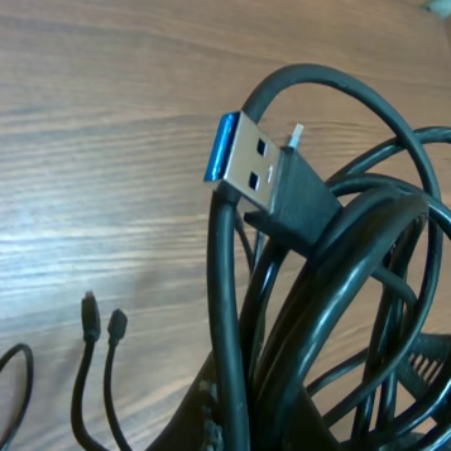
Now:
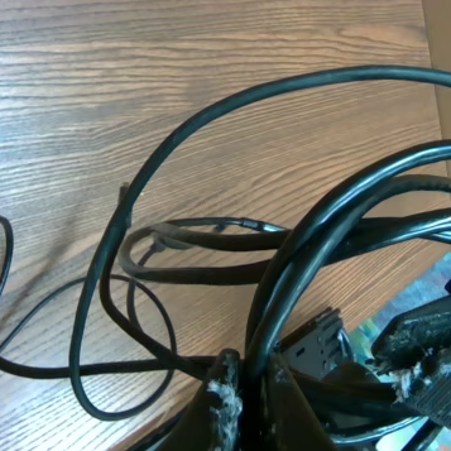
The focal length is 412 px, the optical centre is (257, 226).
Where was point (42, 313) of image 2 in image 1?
out of view
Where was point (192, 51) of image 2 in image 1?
hidden
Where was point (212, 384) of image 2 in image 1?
on the gripper
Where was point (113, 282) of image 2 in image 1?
hidden
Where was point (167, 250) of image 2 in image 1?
hidden
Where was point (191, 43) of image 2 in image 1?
hidden
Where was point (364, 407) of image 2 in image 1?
on the gripper
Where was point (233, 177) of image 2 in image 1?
hidden
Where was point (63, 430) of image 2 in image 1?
out of view
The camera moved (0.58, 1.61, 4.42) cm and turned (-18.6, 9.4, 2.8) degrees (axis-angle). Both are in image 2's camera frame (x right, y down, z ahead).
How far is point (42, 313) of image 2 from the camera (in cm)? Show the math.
Match in image 1: out of view, so can't triangulate
Depth by eye ≈ 34.1 cm
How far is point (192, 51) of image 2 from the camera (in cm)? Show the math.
Match in image 1: hidden, so can't triangulate
Depth by eye ≈ 43.0 cm
